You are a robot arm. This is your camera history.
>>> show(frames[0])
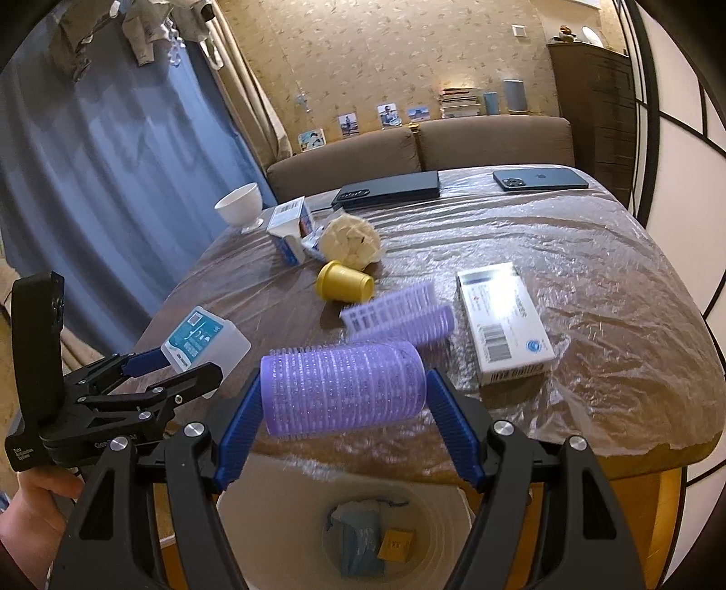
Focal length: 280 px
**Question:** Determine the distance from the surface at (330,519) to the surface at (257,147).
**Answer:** 1.875 m

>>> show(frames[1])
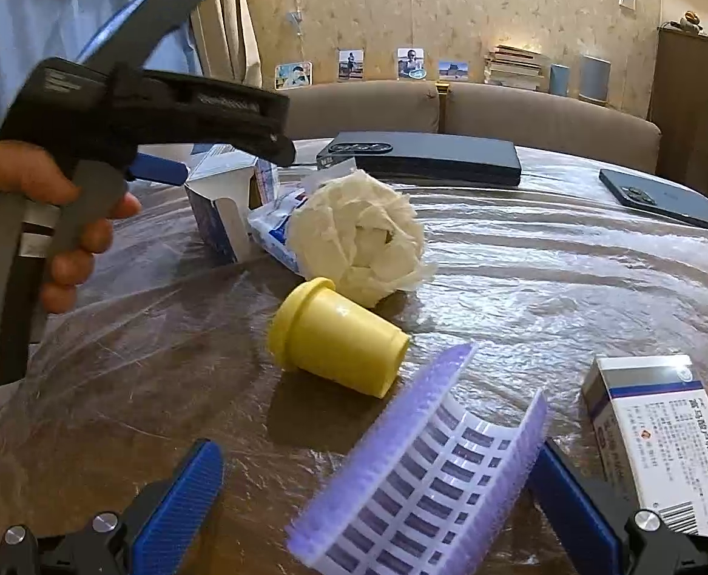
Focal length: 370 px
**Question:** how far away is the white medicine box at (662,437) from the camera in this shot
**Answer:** 0.084 m

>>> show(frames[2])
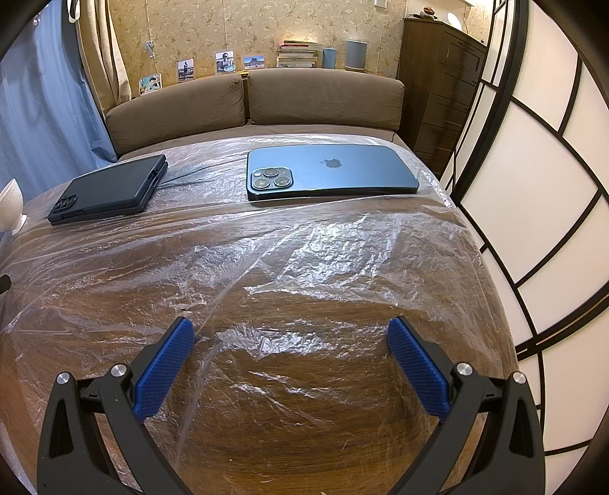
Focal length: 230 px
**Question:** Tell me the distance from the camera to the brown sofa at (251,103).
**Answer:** 1.127 m

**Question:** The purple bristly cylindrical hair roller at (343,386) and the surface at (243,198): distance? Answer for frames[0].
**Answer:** 0.410 m

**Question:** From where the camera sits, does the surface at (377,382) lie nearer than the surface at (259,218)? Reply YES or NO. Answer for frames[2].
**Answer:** YES

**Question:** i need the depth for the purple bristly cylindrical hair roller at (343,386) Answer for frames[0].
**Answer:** 0.110 m

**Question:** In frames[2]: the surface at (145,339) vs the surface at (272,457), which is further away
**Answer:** the surface at (145,339)

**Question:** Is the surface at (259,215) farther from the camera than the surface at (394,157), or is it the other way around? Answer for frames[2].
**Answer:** the surface at (394,157)

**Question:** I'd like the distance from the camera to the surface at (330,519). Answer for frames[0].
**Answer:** 0.365 m

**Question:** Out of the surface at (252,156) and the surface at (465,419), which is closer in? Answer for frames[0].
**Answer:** the surface at (465,419)

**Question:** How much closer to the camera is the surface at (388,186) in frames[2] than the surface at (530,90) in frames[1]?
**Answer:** 1.070 m

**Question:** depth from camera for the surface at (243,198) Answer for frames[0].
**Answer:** 0.417 m

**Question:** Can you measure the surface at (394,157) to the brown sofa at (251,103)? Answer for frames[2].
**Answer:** 1.260 m

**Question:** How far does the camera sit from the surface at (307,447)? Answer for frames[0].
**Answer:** 0.166 m

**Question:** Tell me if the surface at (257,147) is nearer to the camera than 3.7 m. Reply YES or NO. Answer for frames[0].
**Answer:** YES

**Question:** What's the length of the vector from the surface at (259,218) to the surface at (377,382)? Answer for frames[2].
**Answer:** 0.123 m

